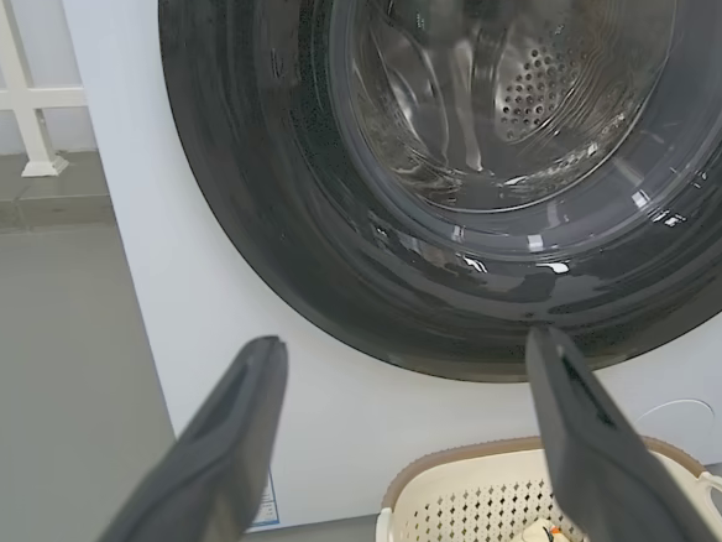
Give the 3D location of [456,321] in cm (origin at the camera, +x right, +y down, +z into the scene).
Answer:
(7.2, 3.8, 45.0)

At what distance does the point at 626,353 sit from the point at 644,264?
0.076 metres

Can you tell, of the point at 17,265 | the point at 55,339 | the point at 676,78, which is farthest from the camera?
the point at 17,265

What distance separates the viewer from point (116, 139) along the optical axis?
1.276ft

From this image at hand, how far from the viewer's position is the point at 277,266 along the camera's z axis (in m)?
0.413

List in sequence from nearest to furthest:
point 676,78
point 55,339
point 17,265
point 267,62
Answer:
point 267,62, point 676,78, point 55,339, point 17,265

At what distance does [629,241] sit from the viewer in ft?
1.478

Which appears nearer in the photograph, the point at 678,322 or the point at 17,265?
the point at 678,322

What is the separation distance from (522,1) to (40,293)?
900 millimetres

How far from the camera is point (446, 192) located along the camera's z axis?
18.43 inches

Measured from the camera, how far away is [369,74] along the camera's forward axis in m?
0.413

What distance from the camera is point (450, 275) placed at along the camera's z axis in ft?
1.454

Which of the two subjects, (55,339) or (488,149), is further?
(55,339)

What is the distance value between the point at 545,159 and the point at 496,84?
75 millimetres

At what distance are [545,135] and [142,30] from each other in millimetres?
293

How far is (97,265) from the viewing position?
1.092 meters

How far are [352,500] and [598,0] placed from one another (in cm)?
48.3

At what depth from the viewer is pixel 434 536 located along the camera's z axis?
0.550m

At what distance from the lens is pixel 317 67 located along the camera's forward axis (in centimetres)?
38.0

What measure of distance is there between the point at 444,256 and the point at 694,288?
19.6 centimetres

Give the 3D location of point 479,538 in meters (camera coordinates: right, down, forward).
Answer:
(0.110, 0.248, 0.562)

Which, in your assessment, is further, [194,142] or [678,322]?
[678,322]

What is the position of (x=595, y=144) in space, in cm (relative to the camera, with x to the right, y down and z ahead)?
(18.8, -10.1, 46.9)
